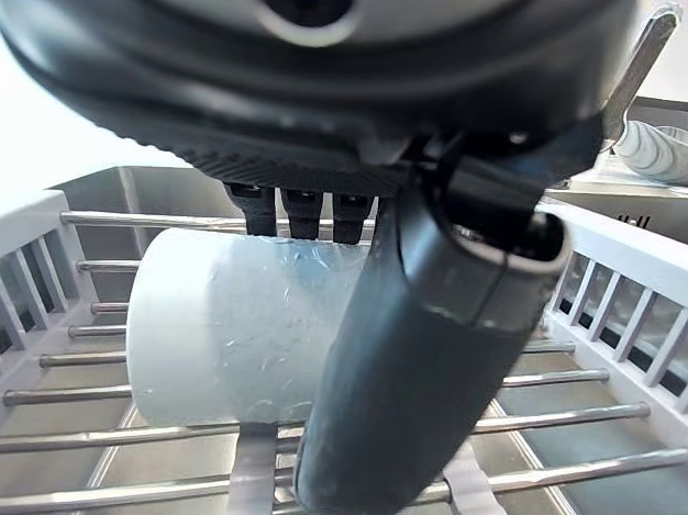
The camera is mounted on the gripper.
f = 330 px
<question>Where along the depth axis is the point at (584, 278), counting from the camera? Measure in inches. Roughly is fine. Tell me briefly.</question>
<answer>Looking through the camera, the point at (584, 278) is about 8 inches away.</answer>
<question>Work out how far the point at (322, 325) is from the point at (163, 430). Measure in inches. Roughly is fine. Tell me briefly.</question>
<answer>The distance of the point at (322, 325) from the point at (163, 430) is about 3 inches.</answer>
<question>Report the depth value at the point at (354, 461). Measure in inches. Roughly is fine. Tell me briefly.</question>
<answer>From the viewpoint of this photo, the point at (354, 461) is 3 inches away.</answer>
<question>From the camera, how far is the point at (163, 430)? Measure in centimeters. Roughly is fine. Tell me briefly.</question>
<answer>From where the picture was taken, the point at (163, 430) is about 12 centimeters away.</answer>
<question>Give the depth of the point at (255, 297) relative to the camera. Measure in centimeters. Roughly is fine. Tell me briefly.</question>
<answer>The estimated depth of the point at (255, 297) from the camera is 11 centimeters.</answer>
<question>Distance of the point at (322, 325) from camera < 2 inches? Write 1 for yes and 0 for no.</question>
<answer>0</answer>
